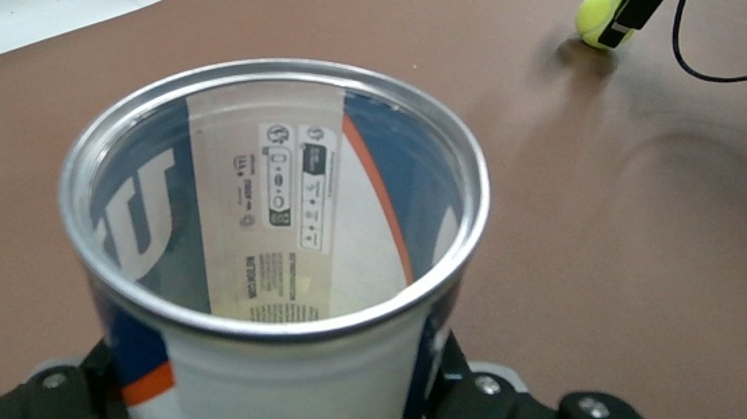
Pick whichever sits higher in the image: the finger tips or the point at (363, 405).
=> the finger tips
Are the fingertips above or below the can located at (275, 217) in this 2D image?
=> below
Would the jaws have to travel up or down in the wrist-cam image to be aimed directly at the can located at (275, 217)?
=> up
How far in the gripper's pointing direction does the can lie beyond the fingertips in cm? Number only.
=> 0.5
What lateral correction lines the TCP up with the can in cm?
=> 0.4 to the left
